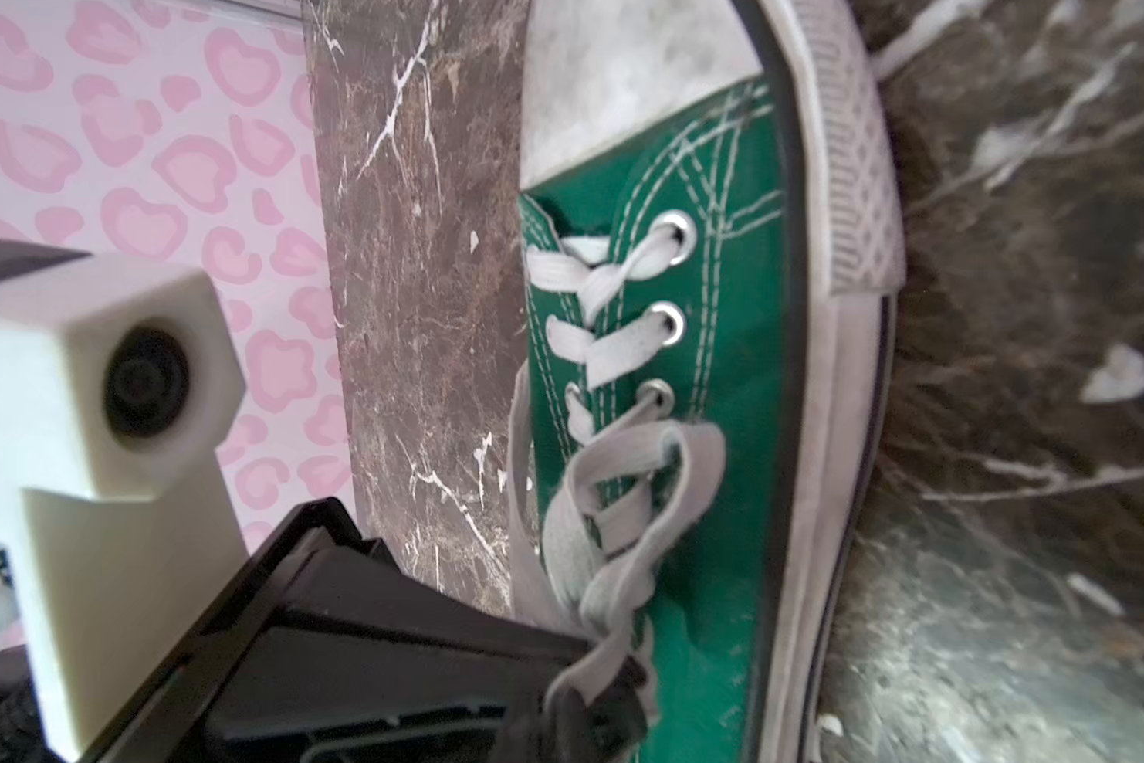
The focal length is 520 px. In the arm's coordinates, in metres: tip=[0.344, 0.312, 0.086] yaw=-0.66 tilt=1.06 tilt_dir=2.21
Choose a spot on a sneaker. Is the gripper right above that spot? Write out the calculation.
Sneaker: at (713, 217)
Spot straight below the gripper: (705, 640)
Error right in the picture ≈ -0.004 m
Error up in the picture ≈ 0.083 m
Picture right, in the arm's axes = (cos(yaw), sin(yaw)) = (cos(-0.66), sin(-0.66)) = (0.790, -0.613)
Picture up, in the arm's axes = (-sin(yaw), cos(yaw)) = (0.613, 0.790)
Move = error right · picture right + error up · picture up = -0.004 · (0.790, -0.613) + 0.083 · (0.613, 0.790) = (0.048, 0.068) m
Target = tip + move = (0.344, 0.312) + (0.048, 0.068) = (0.392, 0.380) m
Distance to move = √(0.048² + 0.068²) = 0.083 m
Lined up (within 0.02 m)? 0.083 ≥ 0.02, so no
